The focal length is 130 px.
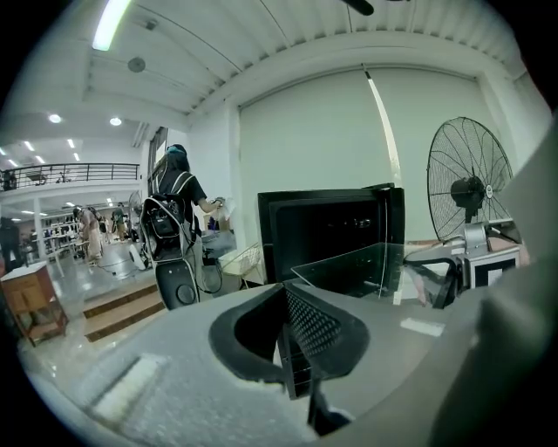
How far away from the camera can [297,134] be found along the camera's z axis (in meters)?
1.30

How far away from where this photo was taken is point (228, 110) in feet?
4.79

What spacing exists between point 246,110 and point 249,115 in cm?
14.7

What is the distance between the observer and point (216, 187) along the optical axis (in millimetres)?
1667

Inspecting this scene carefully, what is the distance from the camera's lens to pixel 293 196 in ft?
0.92

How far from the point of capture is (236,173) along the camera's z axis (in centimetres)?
162.8

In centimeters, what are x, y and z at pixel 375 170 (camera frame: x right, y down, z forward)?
(89.5, -47.5, 104.7)

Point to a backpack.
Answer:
(174, 205)

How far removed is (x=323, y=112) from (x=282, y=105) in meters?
0.55

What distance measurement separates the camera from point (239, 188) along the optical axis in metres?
1.66

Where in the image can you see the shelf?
[349, 266]

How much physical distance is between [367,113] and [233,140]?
163.1cm

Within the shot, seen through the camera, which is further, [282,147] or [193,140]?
[193,140]

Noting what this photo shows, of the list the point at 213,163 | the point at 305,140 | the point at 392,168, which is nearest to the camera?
the point at 392,168

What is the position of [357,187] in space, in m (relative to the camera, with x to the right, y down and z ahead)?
(0.733, -0.322, 1.144)

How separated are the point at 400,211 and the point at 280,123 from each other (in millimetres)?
1601

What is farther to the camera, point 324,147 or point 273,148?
point 273,148

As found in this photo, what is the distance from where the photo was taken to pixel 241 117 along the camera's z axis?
159.2 centimetres

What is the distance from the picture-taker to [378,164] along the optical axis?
40.20 inches

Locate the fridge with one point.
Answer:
(331, 227)
